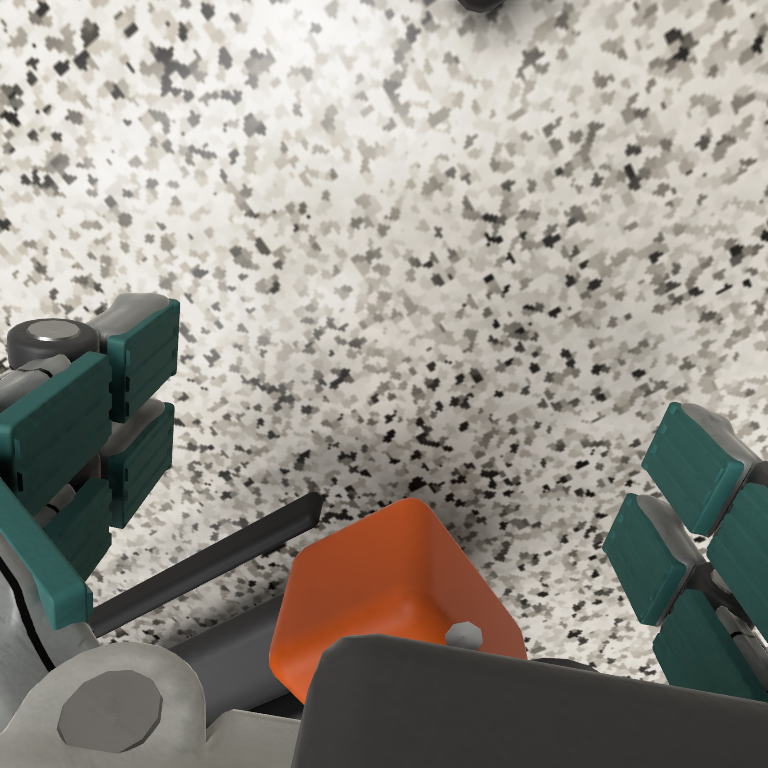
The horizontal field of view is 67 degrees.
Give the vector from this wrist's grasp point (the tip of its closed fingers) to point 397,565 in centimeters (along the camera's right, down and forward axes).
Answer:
(-0.3, 3.7, 0.8)

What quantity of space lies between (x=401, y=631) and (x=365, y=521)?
0.043 metres

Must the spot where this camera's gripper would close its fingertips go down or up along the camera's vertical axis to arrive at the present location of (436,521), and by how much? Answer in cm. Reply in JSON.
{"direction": "down", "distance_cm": 3.0}

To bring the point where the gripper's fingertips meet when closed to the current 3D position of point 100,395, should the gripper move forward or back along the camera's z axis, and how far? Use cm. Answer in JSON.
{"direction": "back", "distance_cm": 4.4}

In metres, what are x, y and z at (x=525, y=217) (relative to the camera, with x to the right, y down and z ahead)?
(0.047, -0.056, 0.194)

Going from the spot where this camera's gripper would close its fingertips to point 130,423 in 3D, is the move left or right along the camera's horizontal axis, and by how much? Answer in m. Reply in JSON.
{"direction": "left", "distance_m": 0.066}

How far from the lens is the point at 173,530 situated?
0.848ft

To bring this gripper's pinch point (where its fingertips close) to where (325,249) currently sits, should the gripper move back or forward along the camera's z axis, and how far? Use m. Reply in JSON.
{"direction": "forward", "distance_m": 0.052}

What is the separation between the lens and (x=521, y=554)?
0.255 m

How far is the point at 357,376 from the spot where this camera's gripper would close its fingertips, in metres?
0.076

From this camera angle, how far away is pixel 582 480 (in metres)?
0.237

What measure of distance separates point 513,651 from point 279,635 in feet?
0.246

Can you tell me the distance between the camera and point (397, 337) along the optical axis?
0.214 m

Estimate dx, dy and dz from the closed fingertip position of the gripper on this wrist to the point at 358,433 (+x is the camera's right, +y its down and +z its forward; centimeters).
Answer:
(-1.7, 0.7, 8.3)

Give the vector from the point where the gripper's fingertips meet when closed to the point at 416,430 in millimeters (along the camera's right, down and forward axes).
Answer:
(6, 6, 81)

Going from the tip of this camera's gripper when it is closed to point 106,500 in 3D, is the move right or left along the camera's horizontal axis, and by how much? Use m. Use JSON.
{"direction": "left", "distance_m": 0.062}

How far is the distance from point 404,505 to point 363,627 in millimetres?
41

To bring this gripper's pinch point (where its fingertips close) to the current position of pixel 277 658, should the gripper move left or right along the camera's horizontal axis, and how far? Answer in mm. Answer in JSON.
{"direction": "left", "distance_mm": 36}

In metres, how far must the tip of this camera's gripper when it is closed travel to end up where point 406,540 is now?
0.036

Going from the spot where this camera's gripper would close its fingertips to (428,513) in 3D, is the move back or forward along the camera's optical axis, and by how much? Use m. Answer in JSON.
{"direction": "forward", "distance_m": 0.031}
